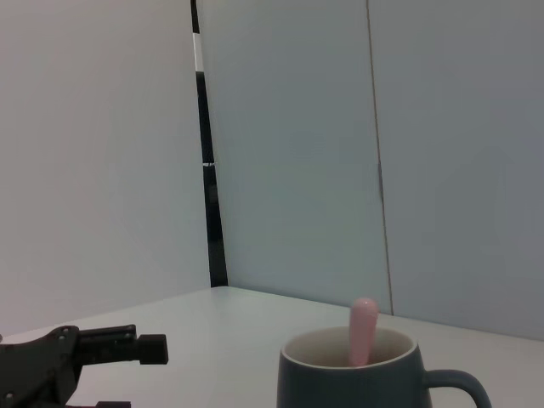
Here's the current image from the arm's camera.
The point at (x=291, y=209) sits 32.2 inches from the camera.
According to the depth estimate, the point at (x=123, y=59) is 34.0 inches from the camera.
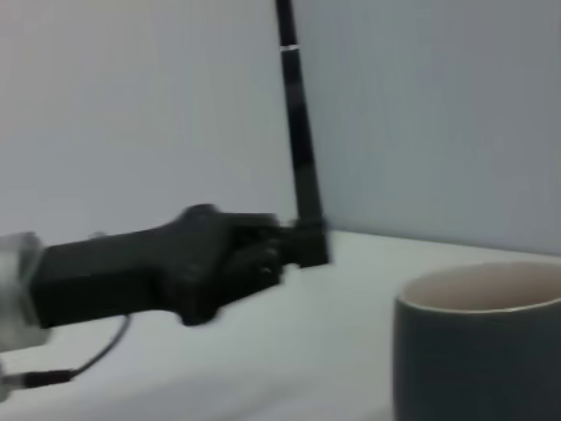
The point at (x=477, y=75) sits 29.7 inches from the camera.
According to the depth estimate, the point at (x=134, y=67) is 34.6 inches from the camera.
